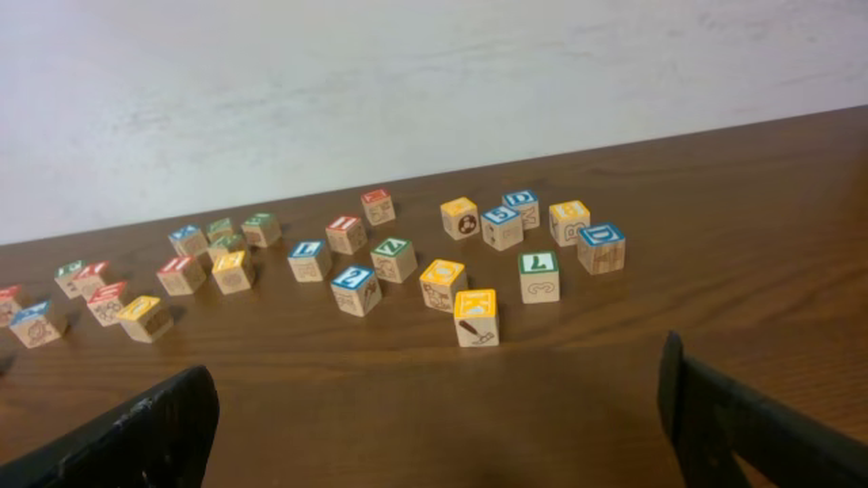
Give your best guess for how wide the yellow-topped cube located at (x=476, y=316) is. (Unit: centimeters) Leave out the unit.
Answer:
3.0
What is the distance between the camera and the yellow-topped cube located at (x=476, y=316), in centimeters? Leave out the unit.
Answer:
31.7
